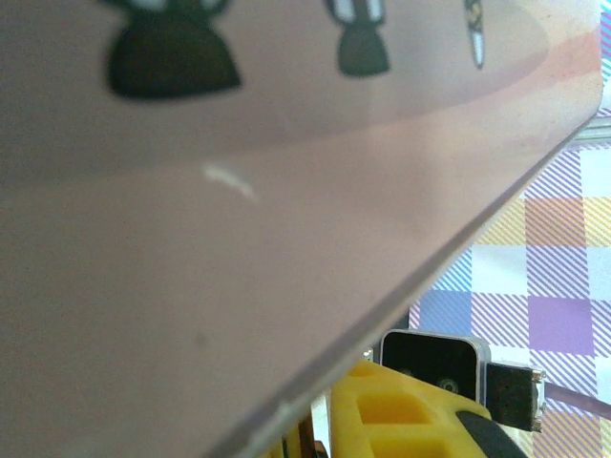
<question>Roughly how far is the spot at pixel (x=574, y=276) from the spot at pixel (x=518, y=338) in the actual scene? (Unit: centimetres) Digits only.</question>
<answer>13.7</answer>
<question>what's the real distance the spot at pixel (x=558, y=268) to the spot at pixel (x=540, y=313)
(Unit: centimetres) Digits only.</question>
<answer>8.2</answer>
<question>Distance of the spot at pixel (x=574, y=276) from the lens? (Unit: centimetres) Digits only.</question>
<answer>61.5</answer>
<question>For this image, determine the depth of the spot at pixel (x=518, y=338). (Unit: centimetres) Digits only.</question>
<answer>61.9</answer>
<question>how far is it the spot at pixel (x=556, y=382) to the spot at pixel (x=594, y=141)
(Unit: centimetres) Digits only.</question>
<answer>41.7</answer>
